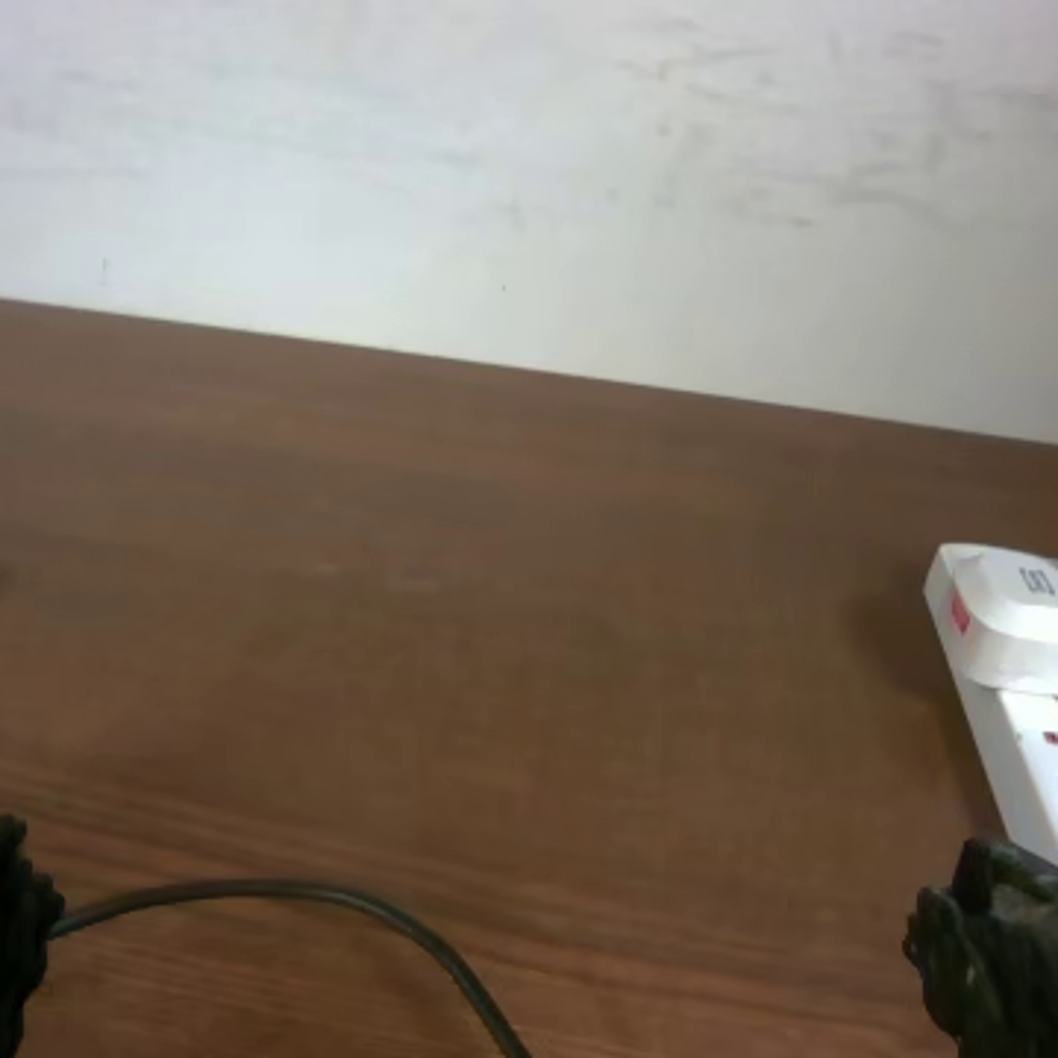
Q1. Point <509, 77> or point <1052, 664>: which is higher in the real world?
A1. point <509, 77>

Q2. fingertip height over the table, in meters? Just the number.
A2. 0.161

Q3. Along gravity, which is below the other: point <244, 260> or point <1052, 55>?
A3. point <244, 260>

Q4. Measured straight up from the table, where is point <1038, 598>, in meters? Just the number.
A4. 0.058

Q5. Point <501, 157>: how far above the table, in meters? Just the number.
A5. 0.129

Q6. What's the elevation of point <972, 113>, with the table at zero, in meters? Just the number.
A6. 0.182

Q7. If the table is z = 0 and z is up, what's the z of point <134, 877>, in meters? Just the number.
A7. 0.000

